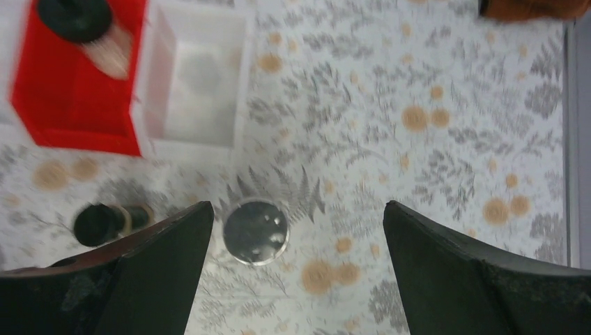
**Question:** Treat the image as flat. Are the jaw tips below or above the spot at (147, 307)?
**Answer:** above

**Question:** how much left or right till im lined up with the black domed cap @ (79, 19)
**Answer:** 21 centimeters left

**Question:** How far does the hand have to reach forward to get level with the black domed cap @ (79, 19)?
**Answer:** 22 centimeters

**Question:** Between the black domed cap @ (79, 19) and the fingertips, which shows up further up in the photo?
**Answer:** the black domed cap @ (79, 19)

